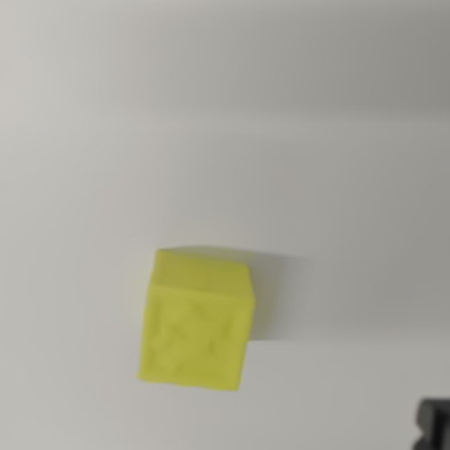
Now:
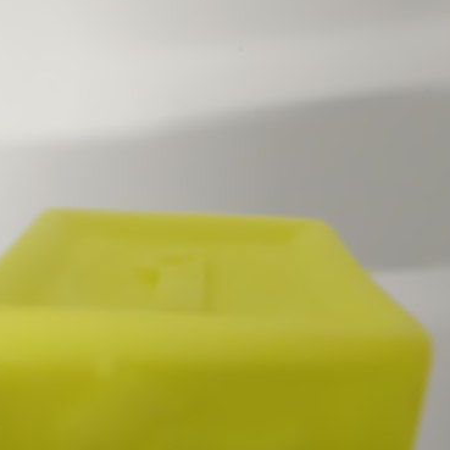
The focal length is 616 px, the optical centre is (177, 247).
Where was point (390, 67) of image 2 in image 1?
[325, 227]
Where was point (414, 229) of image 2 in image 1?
[332, 317]
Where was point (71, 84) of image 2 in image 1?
[138, 217]
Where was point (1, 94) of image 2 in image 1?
[96, 218]
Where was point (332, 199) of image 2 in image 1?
[285, 295]
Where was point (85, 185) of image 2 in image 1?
[139, 273]
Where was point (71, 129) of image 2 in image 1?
[135, 241]
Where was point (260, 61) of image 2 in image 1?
[250, 216]
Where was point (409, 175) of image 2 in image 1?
[331, 286]
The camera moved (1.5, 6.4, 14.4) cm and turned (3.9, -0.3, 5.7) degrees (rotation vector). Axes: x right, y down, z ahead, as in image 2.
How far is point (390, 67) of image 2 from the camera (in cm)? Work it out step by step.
In image 1: (325, 227)
Lens distortion: small
Corrected for the turn = (325, 227) rotated by (-3.9, 0.3, -5.7) degrees = (328, 254)
Shift in y = 254 - 67 = 187 px
Pixels from centre = 254 - 247 = 7 px
Depth = (focal length × move down - pixels from centre × move ahead) / shift = (616 × 6.4 - 7 × 14.4) / 187 = (3942.4 - 100.8) / 187 = 3841.6 / 187 = 20.5 cm
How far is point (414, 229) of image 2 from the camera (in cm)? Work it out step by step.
In image 1: (332, 317)
Lens distortion: small
Corrected for the turn = (332, 317) rotated by (-3.9, 0.3, -5.7) degrees = (345, 344)
Shift in y = 344 - 229 = 115 px
Pixels from centre = 344 - 247 = 97 px
Depth = (focal length × move down - pixels from centre × move ahead) / shift = (616 × 6.4 - 97 × 14.4) / 115 = (3942.4 - 1396.8) / 115 = 2545.6 / 115 = 22.1 cm
